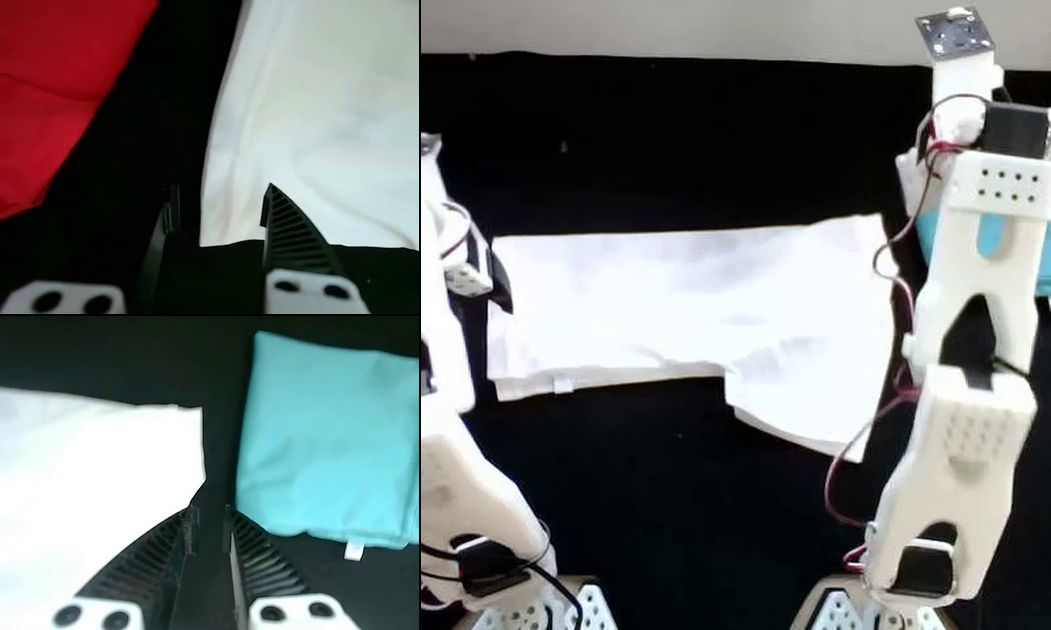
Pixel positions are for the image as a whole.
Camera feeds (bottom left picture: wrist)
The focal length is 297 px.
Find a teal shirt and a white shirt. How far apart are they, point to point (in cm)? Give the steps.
Teal shirt: at (327, 441), depth: about 24.1 cm
White shirt: at (99, 466), depth: about 24.0 cm
Gap across the image: about 18.5 cm
Depth gap = 24.1 - 24.0 = 0.1 cm
Distance = sqrt(gap across the image^2 + depth gap^2) = sqrt(18.5^2 + 0.1^2) = 18.5 cm
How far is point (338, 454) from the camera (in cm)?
24.2
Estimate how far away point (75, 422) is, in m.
0.235
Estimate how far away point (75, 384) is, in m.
0.235
